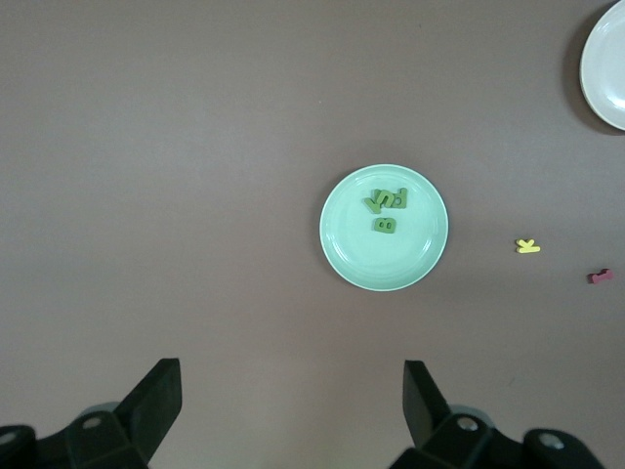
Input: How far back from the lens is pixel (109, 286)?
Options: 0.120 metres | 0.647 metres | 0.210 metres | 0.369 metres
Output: 0.647 metres
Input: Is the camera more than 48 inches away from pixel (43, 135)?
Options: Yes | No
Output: No
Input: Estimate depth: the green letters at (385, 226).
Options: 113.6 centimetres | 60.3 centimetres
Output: 60.3 centimetres
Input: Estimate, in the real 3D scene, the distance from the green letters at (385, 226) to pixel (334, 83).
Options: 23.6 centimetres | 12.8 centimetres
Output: 23.6 centimetres
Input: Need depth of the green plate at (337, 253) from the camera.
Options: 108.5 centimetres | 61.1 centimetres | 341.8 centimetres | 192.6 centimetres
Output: 61.1 centimetres
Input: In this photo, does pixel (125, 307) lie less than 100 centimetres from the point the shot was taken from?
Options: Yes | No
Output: Yes
